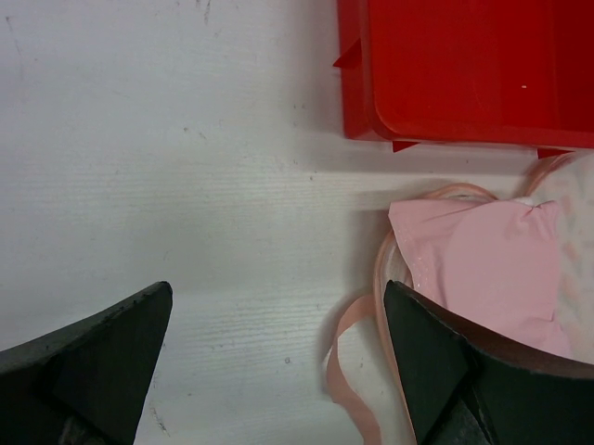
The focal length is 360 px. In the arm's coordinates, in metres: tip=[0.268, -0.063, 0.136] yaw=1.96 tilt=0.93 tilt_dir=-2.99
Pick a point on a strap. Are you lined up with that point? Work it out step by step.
Strap: at (362, 308)
Going straight down, the gripper lands at: (237, 266)
Error right in the image ≈ 0.104 m
Error up in the image ≈ -0.036 m
Image right, in the arm's axes = (cos(yaw), sin(yaw)) = (cos(1.96), sin(1.96)) = (-0.379, 0.925)
Image up, in the arm's axes = (-sin(yaw), cos(yaw)) = (-0.925, -0.379)
Move = error right * image right + error up * image up = 0.104 * (-0.379, 0.925) + (-0.036) * (-0.925, -0.379) = (-0.006, 0.110) m
Target = tip + move = (0.268, -0.063) + (-0.006, 0.110) = (0.262, 0.047) m
Distance to move = sqrt((-0.006)^2 + 0.110^2) = 0.110 m
Lined up (within 0.02 m)? 0.110 >= 0.02, so no
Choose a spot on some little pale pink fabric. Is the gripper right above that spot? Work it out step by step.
Little pale pink fabric: at (481, 259)
Going straight down, the gripper lands at: (237, 266)
Error right in the image ≈ 0.185 m
Error up in the image ≈ 0.005 m
Image right, in the arm's axes = (cos(yaw), sin(yaw)) = (cos(1.96), sin(1.96)) = (-0.379, 0.925)
Image up, in the arm's axes = (-sin(yaw), cos(yaw)) = (-0.925, -0.379)
Move = error right * image right + error up * image up = 0.185 * (-0.379, 0.925) + 0.005 * (-0.925, -0.379) = (-0.075, 0.169) m
Target = tip + move = (0.268, -0.063) + (-0.075, 0.169) = (0.193, 0.106) m
Distance to move = sqrt((-0.075)^2 + 0.169^2) = 0.185 m
Lined up (within 0.02 m)? 0.185 >= 0.02, so no
